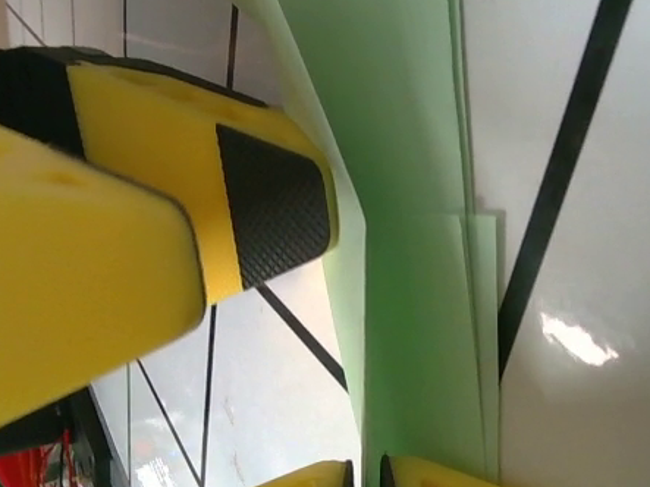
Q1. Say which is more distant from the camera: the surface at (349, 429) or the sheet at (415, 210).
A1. the surface at (349, 429)

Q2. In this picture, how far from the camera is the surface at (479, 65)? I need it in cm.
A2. 7.9 cm

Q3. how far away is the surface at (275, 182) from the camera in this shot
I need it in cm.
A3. 9.7 cm

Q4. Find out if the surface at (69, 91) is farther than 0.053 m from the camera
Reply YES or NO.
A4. YES

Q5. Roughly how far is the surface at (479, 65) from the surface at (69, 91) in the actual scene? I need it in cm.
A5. 7.1 cm

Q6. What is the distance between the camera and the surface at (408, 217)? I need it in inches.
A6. 3.7 in

